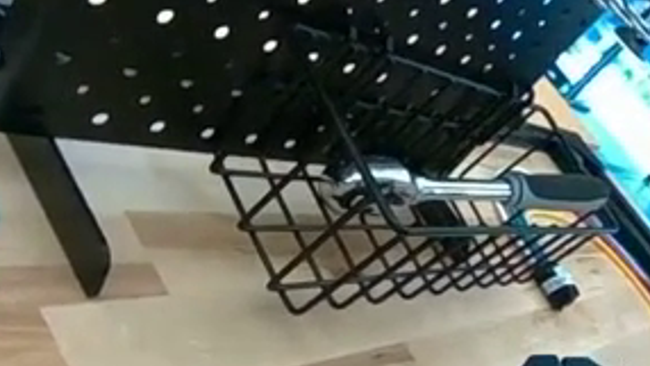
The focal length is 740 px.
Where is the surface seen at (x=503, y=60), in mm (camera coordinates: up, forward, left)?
(75, 445, -108)

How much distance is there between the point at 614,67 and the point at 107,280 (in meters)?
4.282

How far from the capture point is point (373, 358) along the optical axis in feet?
1.284

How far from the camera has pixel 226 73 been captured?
35.1 cm

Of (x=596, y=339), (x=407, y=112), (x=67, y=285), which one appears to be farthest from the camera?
(x=596, y=339)

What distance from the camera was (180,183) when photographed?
1.331ft

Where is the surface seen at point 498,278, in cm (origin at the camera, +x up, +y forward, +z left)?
(-7.1, 53.4, -12.9)

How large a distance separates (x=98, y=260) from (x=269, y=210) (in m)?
0.129

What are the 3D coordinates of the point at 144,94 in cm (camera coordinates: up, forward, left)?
(3.6, 33.9, 7.3)

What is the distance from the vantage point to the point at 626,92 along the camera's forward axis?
160.81 inches

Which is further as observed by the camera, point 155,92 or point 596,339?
point 596,339

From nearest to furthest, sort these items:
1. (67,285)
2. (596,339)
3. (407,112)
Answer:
(67,285) → (407,112) → (596,339)

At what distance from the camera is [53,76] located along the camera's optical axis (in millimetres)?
311

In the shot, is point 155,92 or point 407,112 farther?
point 407,112

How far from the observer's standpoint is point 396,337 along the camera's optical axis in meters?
0.418

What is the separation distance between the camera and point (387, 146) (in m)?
0.458

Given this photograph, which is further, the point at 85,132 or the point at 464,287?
the point at 464,287

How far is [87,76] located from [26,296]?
88mm

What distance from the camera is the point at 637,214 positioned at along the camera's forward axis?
89.3 centimetres

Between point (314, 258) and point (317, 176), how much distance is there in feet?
0.152

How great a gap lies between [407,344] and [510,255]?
0.479 feet

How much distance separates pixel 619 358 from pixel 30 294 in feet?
1.539

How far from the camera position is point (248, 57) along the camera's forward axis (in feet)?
1.145
